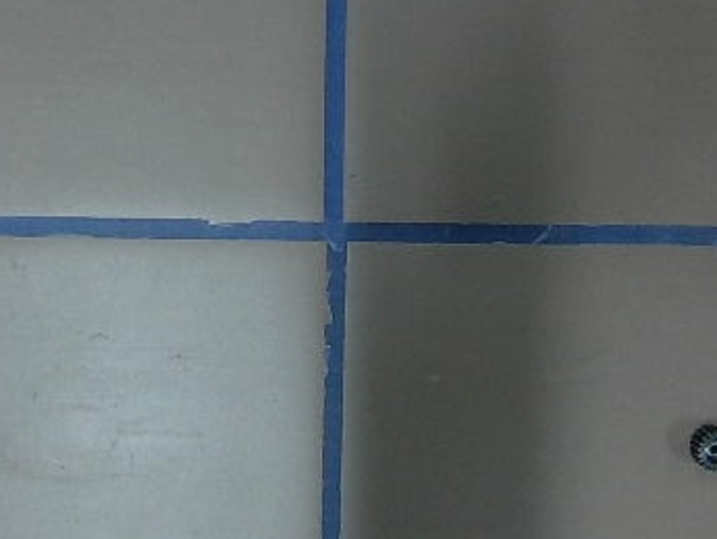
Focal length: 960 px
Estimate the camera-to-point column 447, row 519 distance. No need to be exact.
500 mm

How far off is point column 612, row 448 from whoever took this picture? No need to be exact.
498 mm

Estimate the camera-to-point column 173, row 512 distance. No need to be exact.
492 mm

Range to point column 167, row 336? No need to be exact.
477 mm

